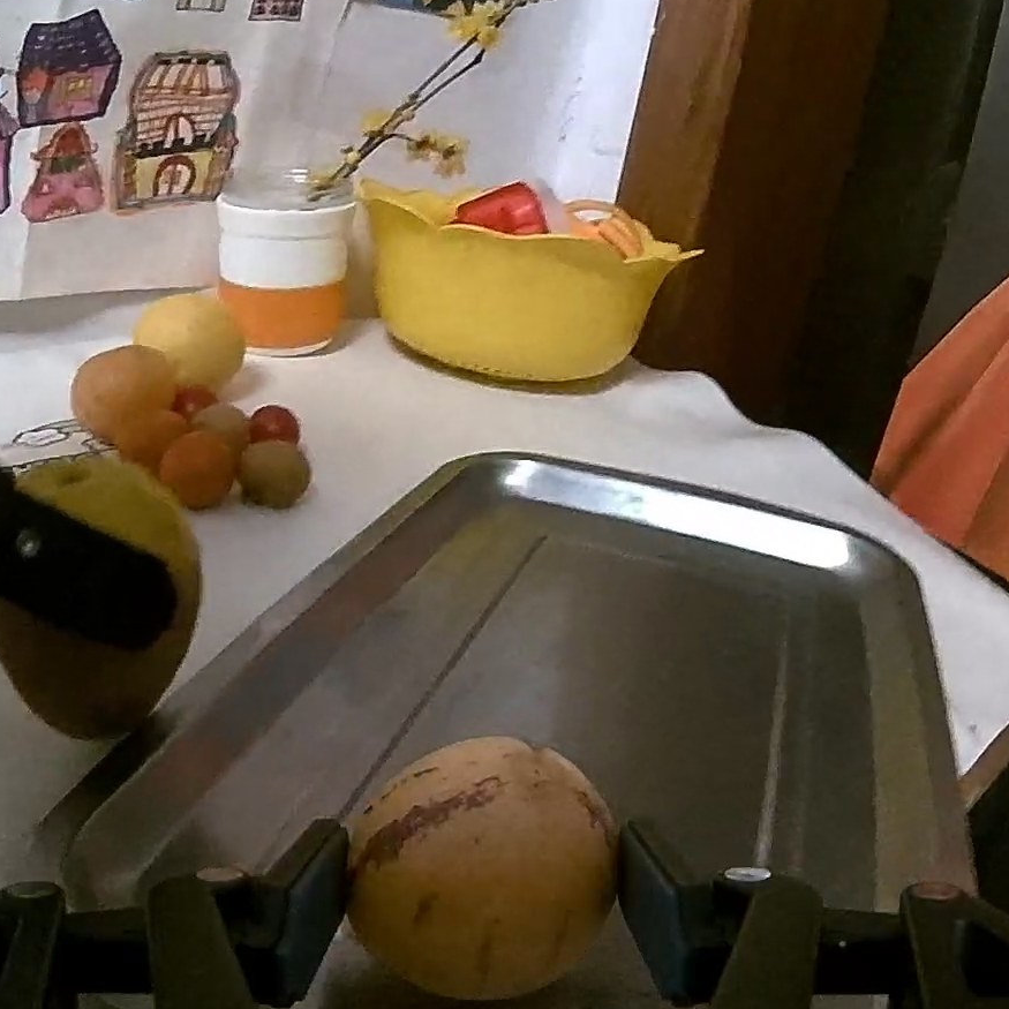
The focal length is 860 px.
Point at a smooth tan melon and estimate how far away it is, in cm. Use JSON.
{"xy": [481, 865], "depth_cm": 12.4}
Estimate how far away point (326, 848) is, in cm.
12.1
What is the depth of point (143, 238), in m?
0.44
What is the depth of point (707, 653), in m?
0.28
